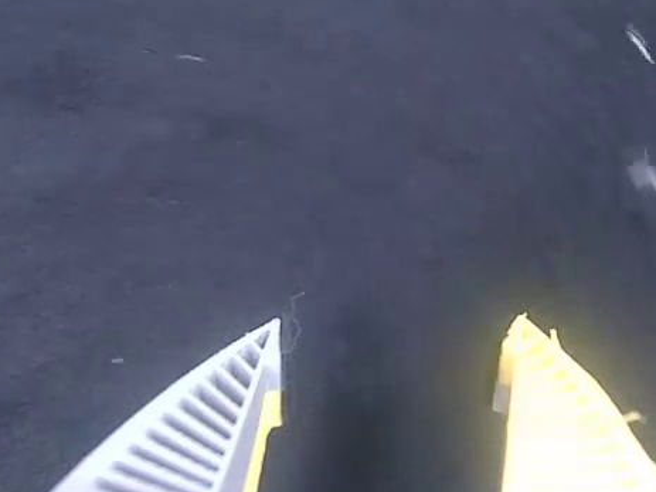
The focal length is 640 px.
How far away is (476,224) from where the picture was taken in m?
0.17

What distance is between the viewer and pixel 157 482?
0.09m

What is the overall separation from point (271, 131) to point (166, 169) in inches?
1.04

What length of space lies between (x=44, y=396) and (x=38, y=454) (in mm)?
14

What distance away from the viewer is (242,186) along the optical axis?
15.7 centimetres

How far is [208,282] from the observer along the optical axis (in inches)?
6.18

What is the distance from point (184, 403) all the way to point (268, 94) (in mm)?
81

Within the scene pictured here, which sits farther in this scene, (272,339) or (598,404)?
(272,339)

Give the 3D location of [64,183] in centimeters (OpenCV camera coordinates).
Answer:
(-6.0, -1.4, 14.9)

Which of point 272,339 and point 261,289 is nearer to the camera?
point 272,339

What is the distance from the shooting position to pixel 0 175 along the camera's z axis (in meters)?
0.15

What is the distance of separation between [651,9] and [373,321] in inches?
4.51

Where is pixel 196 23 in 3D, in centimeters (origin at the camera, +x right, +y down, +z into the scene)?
(-3.0, -5.2, 15.2)

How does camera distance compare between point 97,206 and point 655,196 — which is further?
point 655,196

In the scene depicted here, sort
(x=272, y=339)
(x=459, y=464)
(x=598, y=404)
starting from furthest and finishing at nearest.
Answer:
(x=459, y=464)
(x=272, y=339)
(x=598, y=404)

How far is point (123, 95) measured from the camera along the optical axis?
0.15 metres

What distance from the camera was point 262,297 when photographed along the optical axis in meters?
0.16

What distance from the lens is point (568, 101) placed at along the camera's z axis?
0.17 meters

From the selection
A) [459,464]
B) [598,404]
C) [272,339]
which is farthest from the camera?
[459,464]

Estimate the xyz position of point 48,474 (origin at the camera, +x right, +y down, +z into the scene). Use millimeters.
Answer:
(-65, 53, 155)

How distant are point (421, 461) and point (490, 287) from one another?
0.164 ft

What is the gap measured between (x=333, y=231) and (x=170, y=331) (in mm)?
46

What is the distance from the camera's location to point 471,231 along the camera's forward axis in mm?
169
